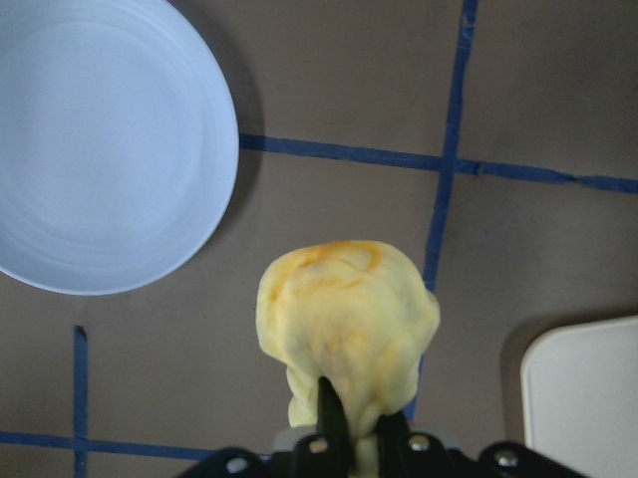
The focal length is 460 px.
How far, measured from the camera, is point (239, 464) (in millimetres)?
104

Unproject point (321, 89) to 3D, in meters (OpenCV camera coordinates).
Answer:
(0.000, -0.099, 0.307)

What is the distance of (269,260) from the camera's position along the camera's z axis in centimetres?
32.8

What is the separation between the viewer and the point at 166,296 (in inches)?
13.01

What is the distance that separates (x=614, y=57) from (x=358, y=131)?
0.180m

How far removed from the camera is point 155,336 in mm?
335

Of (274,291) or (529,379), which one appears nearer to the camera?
(274,291)

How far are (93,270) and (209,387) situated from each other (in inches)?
4.66

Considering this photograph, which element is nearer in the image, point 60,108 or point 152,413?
point 60,108

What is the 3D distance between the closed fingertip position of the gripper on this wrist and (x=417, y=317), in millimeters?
38

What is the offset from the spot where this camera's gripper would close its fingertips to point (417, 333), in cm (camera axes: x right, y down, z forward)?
(2.2, -2.4, 0.3)

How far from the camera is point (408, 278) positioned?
0.561 feet

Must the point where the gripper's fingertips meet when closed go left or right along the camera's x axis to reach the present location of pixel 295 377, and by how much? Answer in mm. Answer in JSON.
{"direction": "left", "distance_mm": 21}

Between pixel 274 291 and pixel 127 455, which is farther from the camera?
pixel 127 455

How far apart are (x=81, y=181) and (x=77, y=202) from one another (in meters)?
0.015

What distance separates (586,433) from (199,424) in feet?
0.978

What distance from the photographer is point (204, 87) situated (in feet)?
0.957

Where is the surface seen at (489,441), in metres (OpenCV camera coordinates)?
(0.131, 0.158, 0.360)

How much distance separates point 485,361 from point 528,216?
11.2cm

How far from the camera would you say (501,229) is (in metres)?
0.329

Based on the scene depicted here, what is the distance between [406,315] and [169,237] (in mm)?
201

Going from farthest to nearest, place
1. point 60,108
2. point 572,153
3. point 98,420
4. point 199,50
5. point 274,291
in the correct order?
point 98,420, point 572,153, point 60,108, point 199,50, point 274,291

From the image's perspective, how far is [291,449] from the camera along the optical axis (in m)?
0.118

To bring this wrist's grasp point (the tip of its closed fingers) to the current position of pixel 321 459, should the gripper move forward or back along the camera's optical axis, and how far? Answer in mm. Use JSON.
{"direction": "back", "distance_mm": 53}

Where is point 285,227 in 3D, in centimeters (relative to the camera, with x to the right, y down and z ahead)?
(-2.5, -0.8, 32.4)

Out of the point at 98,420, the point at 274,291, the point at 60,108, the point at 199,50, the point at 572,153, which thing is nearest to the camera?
the point at 274,291

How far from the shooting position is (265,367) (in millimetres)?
342
